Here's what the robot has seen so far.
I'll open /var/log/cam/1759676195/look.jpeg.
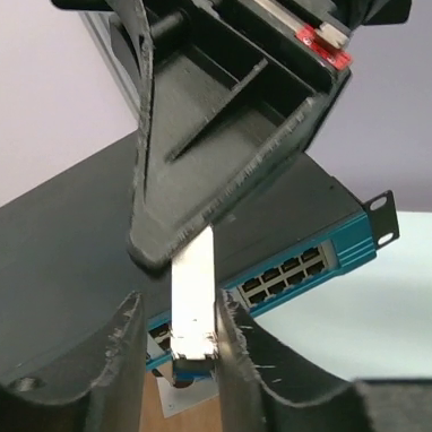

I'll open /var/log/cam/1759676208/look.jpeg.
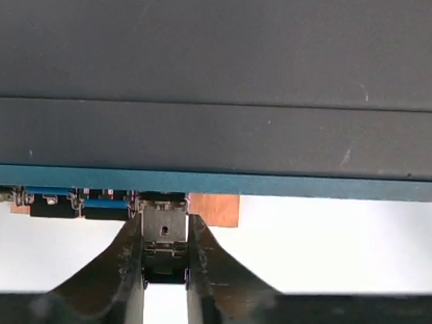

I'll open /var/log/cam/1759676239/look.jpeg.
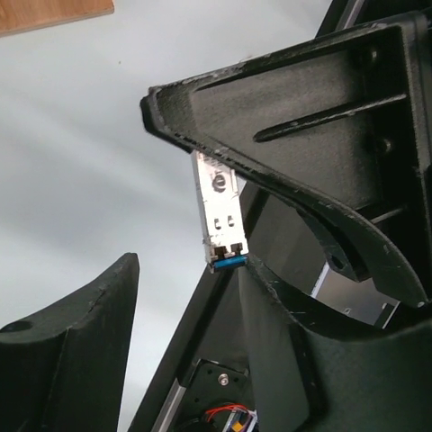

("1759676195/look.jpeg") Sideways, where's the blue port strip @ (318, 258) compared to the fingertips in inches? That's 3.4 inches right.
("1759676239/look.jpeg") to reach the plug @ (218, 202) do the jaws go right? Yes
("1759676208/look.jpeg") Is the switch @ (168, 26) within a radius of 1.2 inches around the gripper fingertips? No
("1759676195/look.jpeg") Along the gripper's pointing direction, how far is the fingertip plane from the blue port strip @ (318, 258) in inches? 3.7 inches ahead.
